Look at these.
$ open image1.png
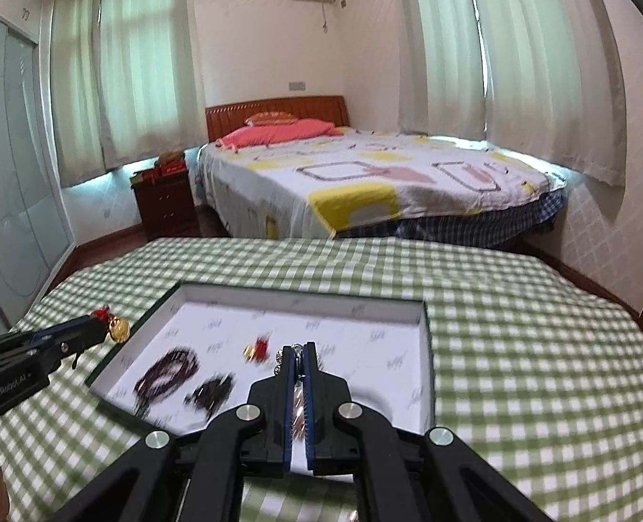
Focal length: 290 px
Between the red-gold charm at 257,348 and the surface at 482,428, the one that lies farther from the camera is the red-gold charm at 257,348.
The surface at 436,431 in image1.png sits 6.1 centimetres from the camera.
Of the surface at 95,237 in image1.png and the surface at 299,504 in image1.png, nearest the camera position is the surface at 299,504 in image1.png.
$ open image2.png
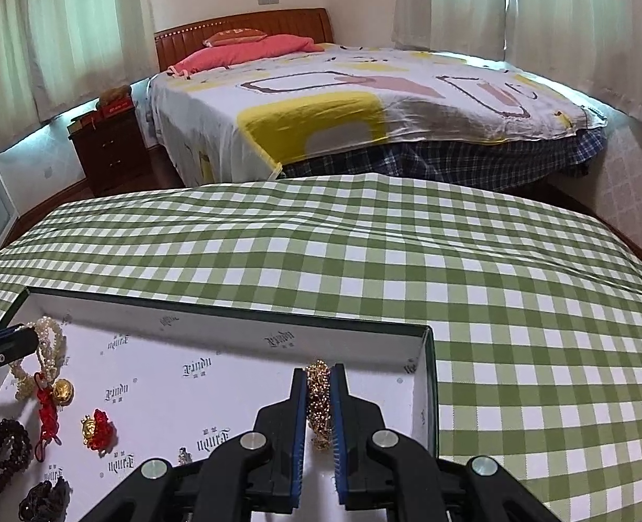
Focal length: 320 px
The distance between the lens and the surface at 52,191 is 176.4 centimetres.
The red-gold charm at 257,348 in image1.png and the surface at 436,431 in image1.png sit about 26.1 centimetres from each other.
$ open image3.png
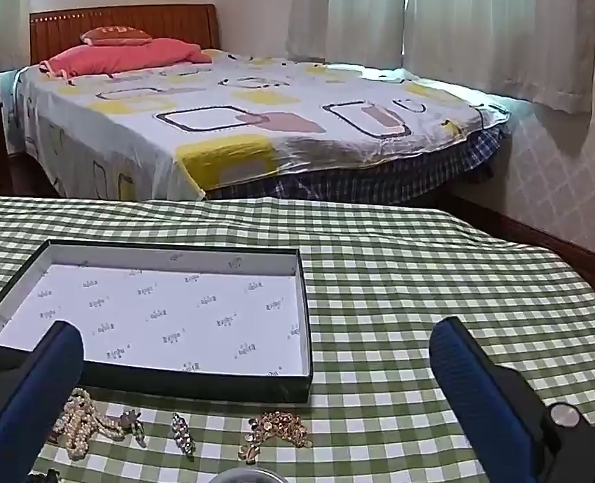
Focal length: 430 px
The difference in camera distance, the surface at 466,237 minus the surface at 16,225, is 10.5 centimetres.
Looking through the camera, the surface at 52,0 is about 203.1 centimetres away.
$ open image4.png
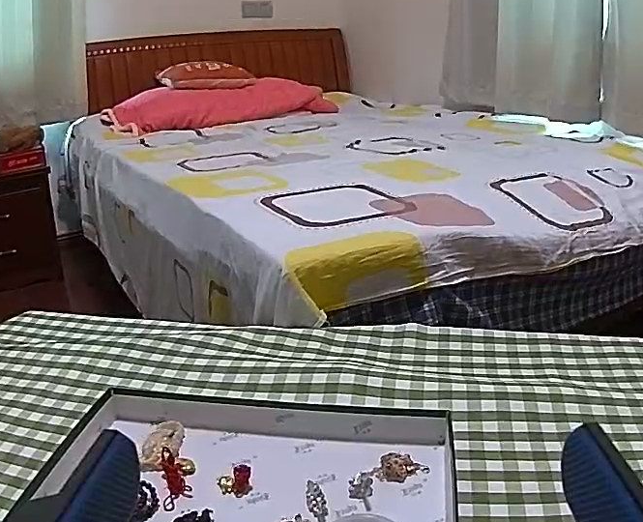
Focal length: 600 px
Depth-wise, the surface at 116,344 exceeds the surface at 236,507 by 26.1 centimetres.
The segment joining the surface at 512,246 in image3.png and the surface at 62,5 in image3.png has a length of 275.3 centimetres.
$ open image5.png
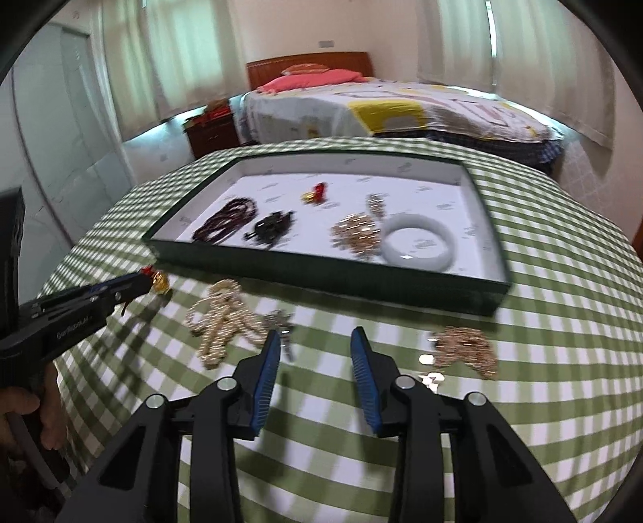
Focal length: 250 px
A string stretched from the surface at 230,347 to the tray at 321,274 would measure 8.0 centimetres.
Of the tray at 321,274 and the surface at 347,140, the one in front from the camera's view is the tray at 321,274.
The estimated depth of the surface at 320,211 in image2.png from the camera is 32.8 centimetres.
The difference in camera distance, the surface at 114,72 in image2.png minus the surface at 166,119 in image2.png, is 50.3 centimetres.
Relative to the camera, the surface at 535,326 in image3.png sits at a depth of 45.9 centimetres.
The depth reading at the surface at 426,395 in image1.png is 22.1 centimetres.
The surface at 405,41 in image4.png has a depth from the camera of 269.3 centimetres.
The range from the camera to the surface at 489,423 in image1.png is 20.3 centimetres.
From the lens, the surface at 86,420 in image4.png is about 51.0 centimetres away.
